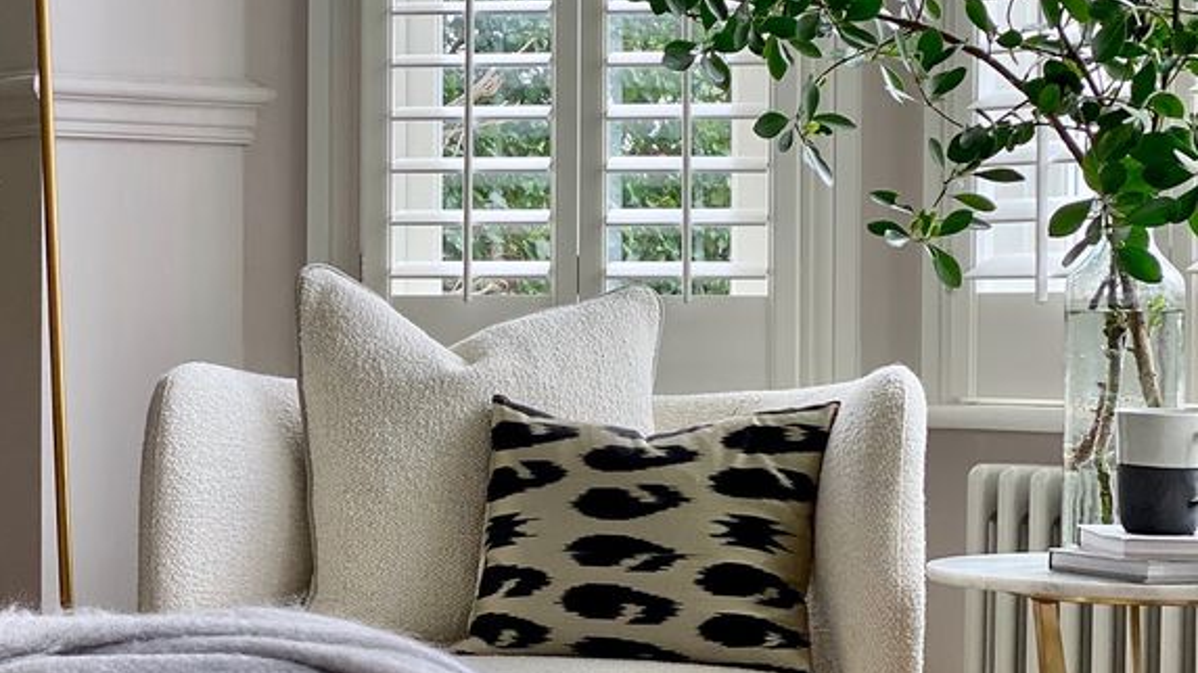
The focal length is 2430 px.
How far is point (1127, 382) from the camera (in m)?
2.818
